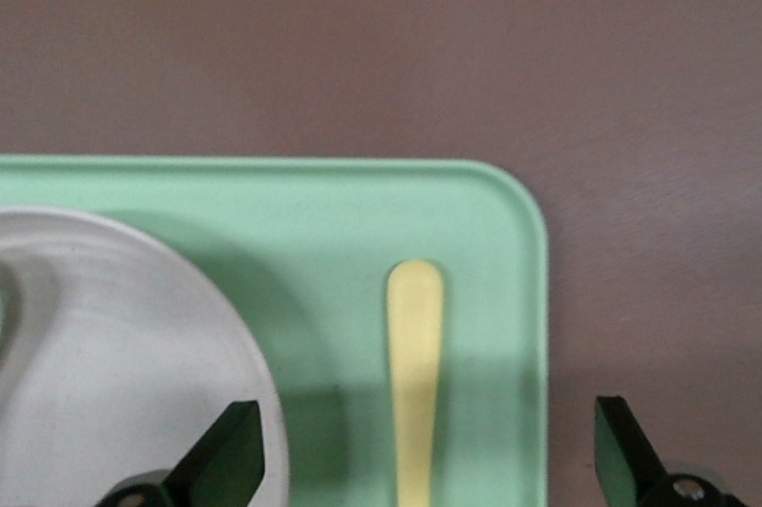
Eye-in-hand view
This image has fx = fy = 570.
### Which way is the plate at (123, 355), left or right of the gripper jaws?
left

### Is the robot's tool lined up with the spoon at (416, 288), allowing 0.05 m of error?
yes

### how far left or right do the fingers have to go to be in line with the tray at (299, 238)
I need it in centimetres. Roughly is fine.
left by 6 cm

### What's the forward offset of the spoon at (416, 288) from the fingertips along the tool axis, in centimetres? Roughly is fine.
7 cm

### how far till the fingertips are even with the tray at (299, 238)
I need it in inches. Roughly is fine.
3 in

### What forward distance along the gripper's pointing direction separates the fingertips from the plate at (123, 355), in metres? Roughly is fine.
0.06 m

